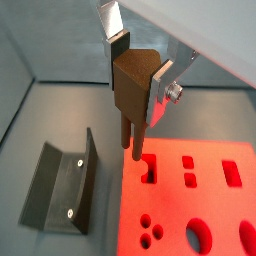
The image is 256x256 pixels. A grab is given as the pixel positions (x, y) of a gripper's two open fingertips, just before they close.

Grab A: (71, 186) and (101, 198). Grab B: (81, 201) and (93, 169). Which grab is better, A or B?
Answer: A

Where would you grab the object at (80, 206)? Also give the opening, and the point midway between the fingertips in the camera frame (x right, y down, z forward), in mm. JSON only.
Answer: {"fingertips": [[75, 182], [100, 186]], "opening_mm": 48, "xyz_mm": [-66, 75, 280]}

